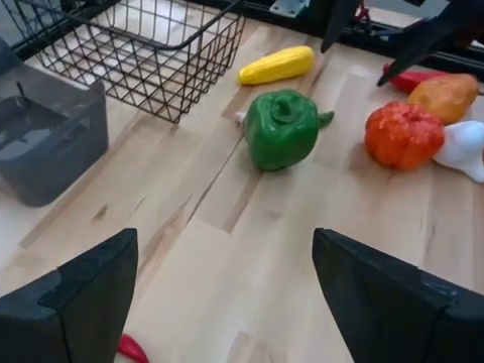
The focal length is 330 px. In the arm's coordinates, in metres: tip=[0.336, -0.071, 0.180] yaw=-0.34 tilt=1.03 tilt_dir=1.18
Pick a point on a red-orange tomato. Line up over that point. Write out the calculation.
Red-orange tomato: pixel (403, 133)
Spot straight below the gripper: (191, 359)
Error right in the image ~ 0.225 m
Error up in the image ~ 0.214 m
Image right, in the arm's axes = (cos(yaw), sin(yaw)) = (cos(-0.34), sin(-0.34)) = (0.943, -0.333)
Image up, in the arm's axes = (-sin(yaw), cos(yaw)) = (0.333, 0.943)
Move = error right * image right + error up * image up = 0.225 * (0.943, -0.333) + 0.214 * (0.333, 0.943) = (0.283, 0.127) m
Target = tip + move = (0.336, -0.071) + (0.283, 0.127) = (0.619, 0.056) m
Length of the move = sqrt(0.283**2 + 0.127**2) = 0.310 m
Already lined up (within 0.02 m)? 0.310 >= 0.02, so no
